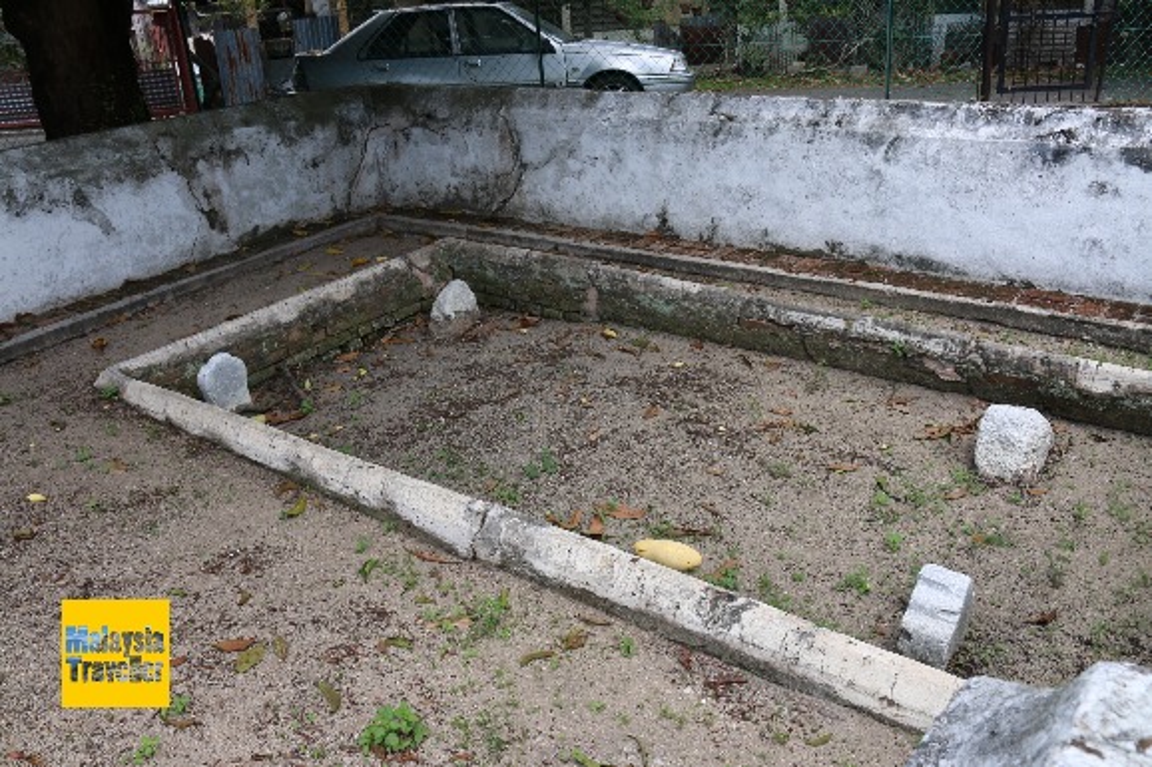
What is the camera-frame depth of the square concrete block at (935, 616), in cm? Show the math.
Edges: (953, 570), (920, 662)
Physical size parallel to the image plane ≈ 32.5 cm
Apparent size = √((953 - 920)² + (662 - 570)²) = 98 px
Focal length ≈ 980 px
Distance = focal length × physical size / apparent size = 980 × 32.5 / 98 = 325.0 cm
